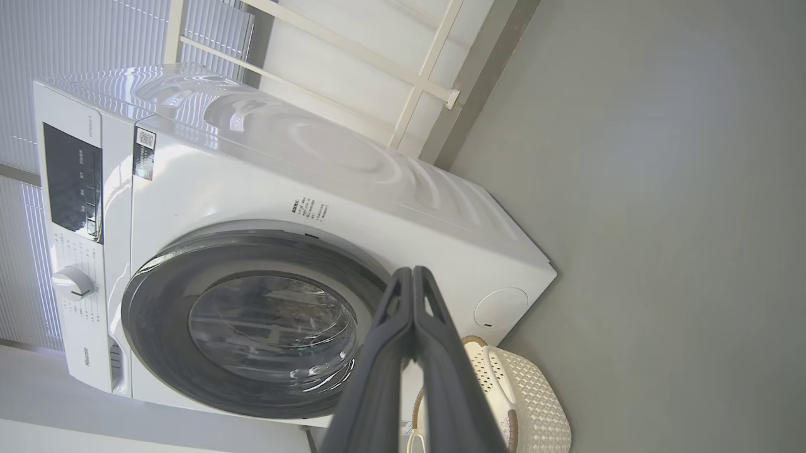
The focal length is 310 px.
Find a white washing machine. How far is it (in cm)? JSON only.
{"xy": [239, 219], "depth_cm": 41.5}
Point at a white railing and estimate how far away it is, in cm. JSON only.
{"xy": [420, 82], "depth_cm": 105.2}
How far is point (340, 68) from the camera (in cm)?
103.0
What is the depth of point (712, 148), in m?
0.39
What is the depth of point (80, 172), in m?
0.38
